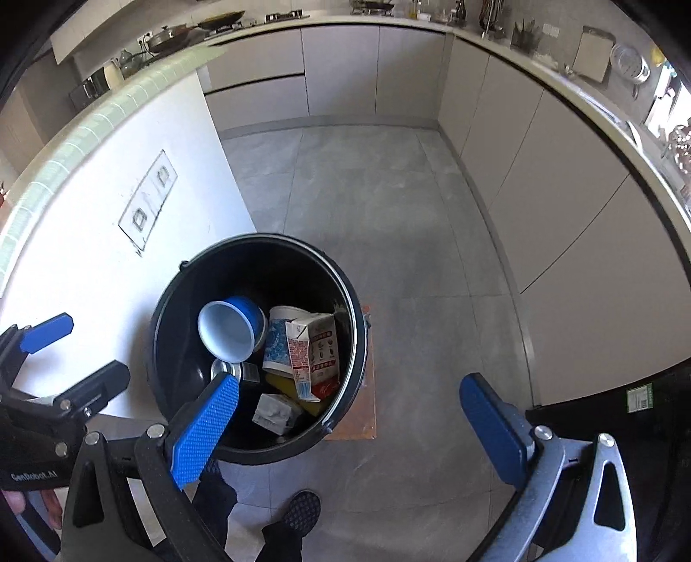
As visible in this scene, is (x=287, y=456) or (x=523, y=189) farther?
(x=523, y=189)

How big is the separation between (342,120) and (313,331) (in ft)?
5.656

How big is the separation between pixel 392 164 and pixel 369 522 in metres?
1.650

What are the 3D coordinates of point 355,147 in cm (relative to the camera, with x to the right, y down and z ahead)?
(4.1, -90.2, 140.9)

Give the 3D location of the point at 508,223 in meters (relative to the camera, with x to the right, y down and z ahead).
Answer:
(0.659, -0.309, 0.917)

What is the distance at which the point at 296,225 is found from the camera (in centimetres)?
114.5

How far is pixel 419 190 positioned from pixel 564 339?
0.972 metres

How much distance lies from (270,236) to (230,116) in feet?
5.767

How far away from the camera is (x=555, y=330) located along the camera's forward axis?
2.207 feet

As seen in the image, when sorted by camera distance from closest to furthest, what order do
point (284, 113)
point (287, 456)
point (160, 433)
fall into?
point (160, 433) < point (287, 456) < point (284, 113)

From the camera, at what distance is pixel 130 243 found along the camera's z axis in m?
0.300

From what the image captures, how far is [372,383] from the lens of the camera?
447mm

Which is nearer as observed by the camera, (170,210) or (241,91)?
(170,210)

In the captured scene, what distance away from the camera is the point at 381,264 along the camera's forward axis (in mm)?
1054

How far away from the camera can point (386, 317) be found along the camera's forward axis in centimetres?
95.7

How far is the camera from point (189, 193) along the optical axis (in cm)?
46.0

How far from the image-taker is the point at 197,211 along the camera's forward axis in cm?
50.2

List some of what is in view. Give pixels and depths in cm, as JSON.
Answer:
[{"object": "brown board", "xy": [367, 411], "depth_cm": 42.4}, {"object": "grey tile floor", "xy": [389, 217], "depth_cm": 116.0}, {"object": "blue cup", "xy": [229, 332], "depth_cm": 31.9}, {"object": "crumpled grey box", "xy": [276, 411], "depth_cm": 29.1}, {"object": "black bucket", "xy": [173, 345], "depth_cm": 26.3}, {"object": "patterned paper cup", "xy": [276, 345], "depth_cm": 32.1}]
